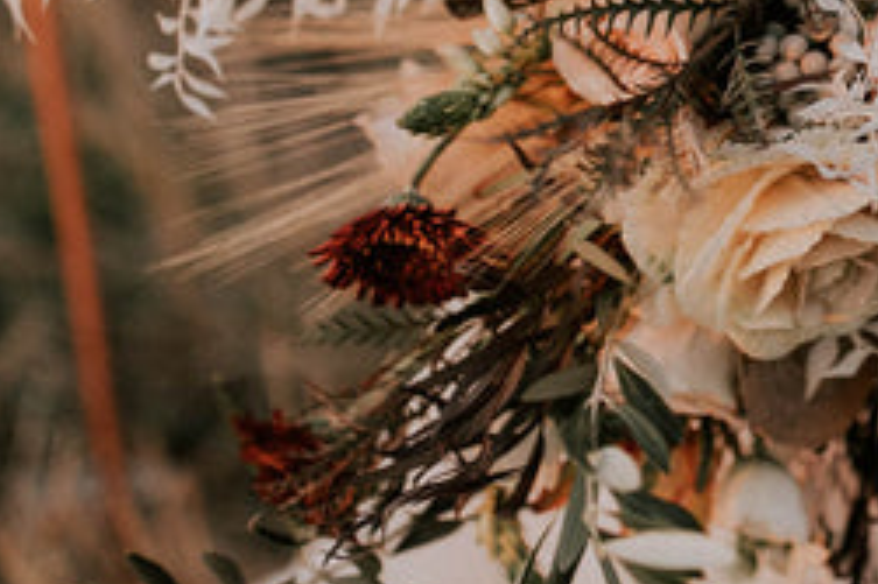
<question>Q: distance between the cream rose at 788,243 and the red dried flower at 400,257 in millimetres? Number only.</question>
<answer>117</answer>
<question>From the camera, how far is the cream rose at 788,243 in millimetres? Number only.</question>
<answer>733</answer>
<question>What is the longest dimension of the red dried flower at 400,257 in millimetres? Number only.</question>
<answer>48</answer>
